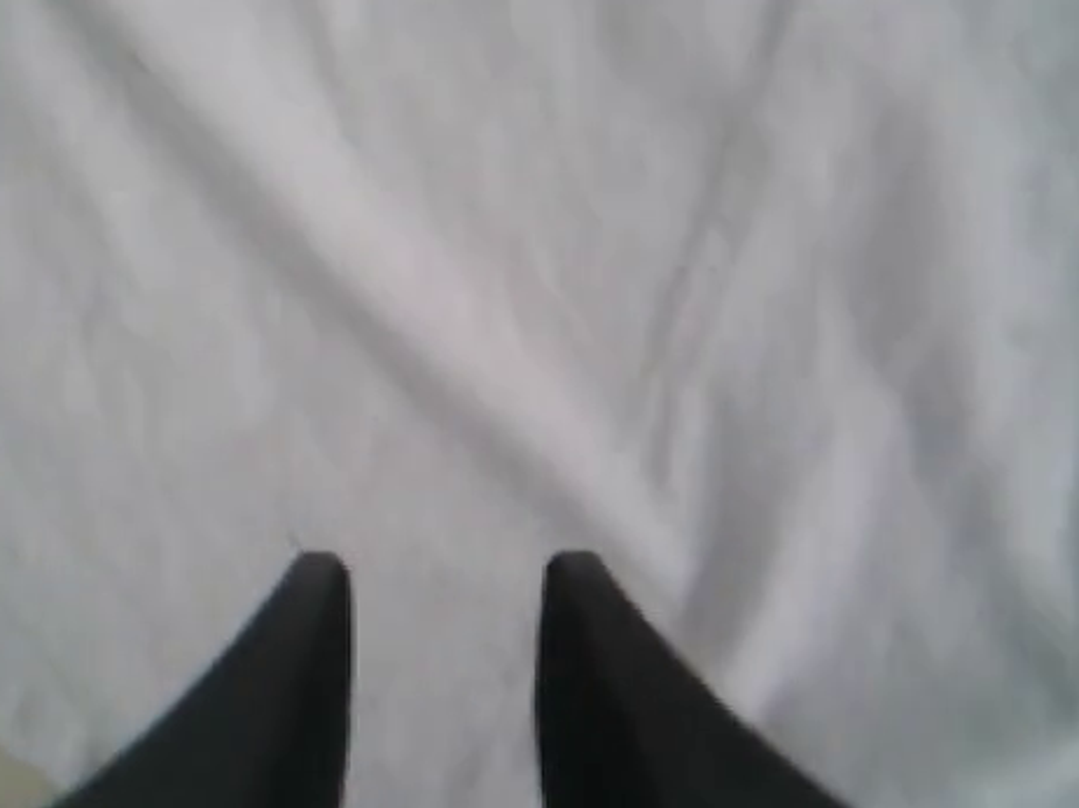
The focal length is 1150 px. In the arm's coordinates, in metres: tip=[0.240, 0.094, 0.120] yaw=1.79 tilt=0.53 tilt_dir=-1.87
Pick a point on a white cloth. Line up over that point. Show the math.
White cloth: pixel (440, 202)
Spot straight below the gripper: (711, 441)
Gap right in the image ≈ -0.059 m
Gap up in the image ≈ 0.046 m
Image right, in the arm's axes = (cos(yaw), sin(yaw)) = (cos(1.79), sin(1.79)) = (-0.217, 0.976)
Image up, in the arm's axes = (-sin(yaw), cos(yaw)) = (-0.976, -0.217)
Move = gap right × image right + gap up × image up = -0.059 × (-0.217, 0.976) + 0.046 × (-0.976, -0.217) = (-0.032, -0.068) m
New position = tip + move = (0.240, 0.094) + (-0.032, -0.068) = (0.208, 0.026) m
Length of the move = √((-0.032)² + (-0.068)²) = 0.075 m
Lined up before the move (within 0.02 m)? 0.075 ≥ 0.02, so no
